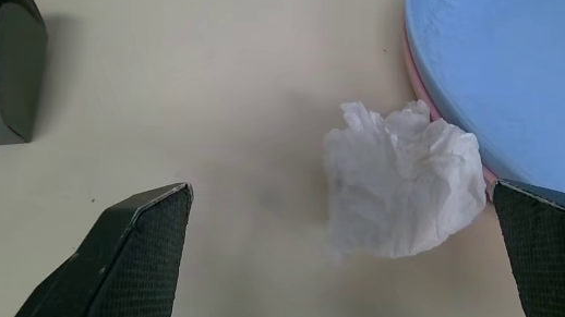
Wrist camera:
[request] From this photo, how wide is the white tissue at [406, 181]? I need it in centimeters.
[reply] Approx. 4.8 centimeters
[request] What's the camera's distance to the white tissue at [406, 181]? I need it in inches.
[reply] Approx. 4.8 inches
